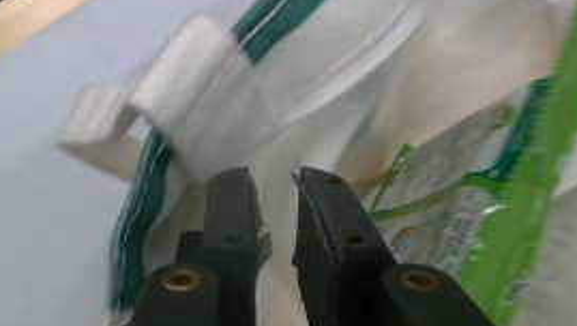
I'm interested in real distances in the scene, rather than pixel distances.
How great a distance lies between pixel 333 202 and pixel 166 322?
0.141 feet

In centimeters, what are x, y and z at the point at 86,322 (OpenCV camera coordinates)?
(-11.1, 8.9, 24.3)

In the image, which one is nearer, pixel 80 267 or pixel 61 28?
pixel 80 267

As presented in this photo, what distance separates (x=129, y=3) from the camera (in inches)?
13.97

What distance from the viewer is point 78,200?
0.902 ft

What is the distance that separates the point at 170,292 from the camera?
0.218 ft

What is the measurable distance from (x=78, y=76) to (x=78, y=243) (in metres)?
0.125

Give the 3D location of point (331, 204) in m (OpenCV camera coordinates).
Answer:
(0.008, 0.008, 0.091)

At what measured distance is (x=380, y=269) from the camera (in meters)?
0.077

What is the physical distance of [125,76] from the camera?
1.057 feet

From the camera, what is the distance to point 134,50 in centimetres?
33.4

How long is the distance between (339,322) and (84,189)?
24.3cm

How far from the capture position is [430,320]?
0.064 metres

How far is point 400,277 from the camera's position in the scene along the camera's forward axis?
0.073 m

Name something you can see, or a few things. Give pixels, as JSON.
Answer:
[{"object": "packet", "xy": [530, 200]}]

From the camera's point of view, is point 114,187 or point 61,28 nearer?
point 114,187
